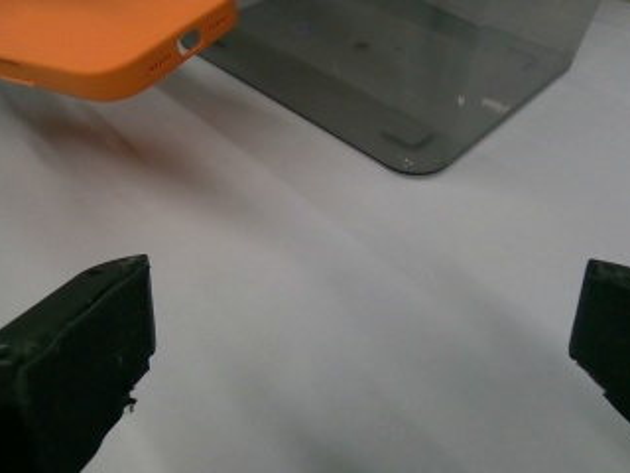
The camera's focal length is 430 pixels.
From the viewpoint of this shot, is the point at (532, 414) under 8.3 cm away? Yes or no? No.
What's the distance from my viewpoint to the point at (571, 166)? 21 cm.
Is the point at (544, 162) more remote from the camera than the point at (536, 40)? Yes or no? No.
